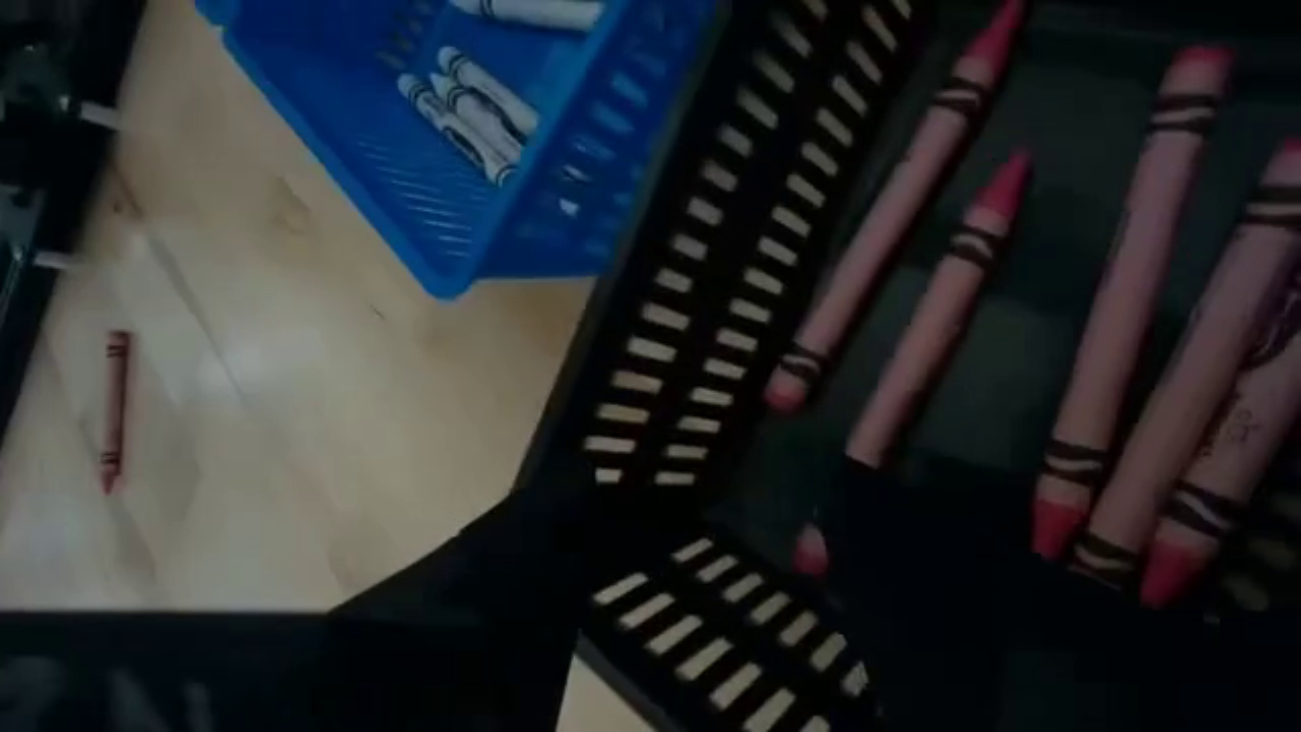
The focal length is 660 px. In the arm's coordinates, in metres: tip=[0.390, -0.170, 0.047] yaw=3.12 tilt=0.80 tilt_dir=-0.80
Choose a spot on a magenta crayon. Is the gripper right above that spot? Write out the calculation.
Magenta crayon: pixel (1078, 454)
Where the gripper would land: (816, 486)
Gap right in the image ≈ 0.050 m
Gap up in the image ≈ 0.005 m
Image right, in the arm's axes = (cos(yaw), sin(yaw)) = (cos(3.12), sin(3.12)) = (-1.000, 0.022)
Image up, in the arm's axes = (-sin(yaw), cos(yaw)) = (-0.022, -1.000)
Move = gap right × image right + gap up × image up = 0.050 × (-1.000, 0.022) + 0.005 × (-0.022, -1.000) = (-0.050, -0.004) m
Goal = tip + move = (0.390, -0.170) + (-0.050, -0.004) = (0.340, -0.174) m
Length of the move = √((-0.050)² + (-0.004)²) = 0.050 m
Lined up (within 0.02 m)? 0.050 ≥ 0.02, so no
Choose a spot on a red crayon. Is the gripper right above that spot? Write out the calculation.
Red crayon: pixel (1253, 273)
Where the gripper would land: (816, 486)
Gap right in the image ≈ 0.074 m
Gap up in the image ≈ 0.032 m
Image right, in the arm's axes = (cos(yaw), sin(yaw)) = (cos(3.12), sin(3.12)) = (-1.000, 0.022)
Image up, in the arm's axes = (-sin(yaw), cos(yaw)) = (-0.022, -1.000)
Move = gap right × image right + gap up × image up = 0.074 × (-1.000, 0.022) + 0.032 × (-0.022, -1.000) = (-0.075, -0.030) m
Goal = tip + move = (0.390, -0.170) + (-0.075, -0.030) = (0.315, -0.200) m
Length of the move = √((-0.075)² + (-0.030)²) = 0.081 m
Lined up (within 0.02 m)? 0.081 ≥ 0.02, so no
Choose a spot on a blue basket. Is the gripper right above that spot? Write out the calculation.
Blue basket: pixel (322, 51)
Where the gripper would land: (816, 486)
Gap right in the image ≈ -0.145 m
Gap up in the image ≈ 0.143 m
Image right, in the arm's axes = (cos(yaw), sin(yaw)) = (cos(3.12), sin(3.12)) = (-1.000, 0.022)
Image up, in the arm's axes = (-sin(yaw), cos(yaw)) = (-0.022, -1.000)
Move = gap right × image right + gap up × image up = -0.145 × (-1.000, 0.022) + 0.143 × (-0.022, -1.000) = (0.142, -0.146) m
Goal = tip + move = (0.390, -0.170) + (0.142, -0.146) = (0.532, -0.316) m
Length of the move = √(0.142² + (-0.146)²) = 0.204 m
Lined up (within 0.02 m)? 0.204 ≥ 0.02, so no
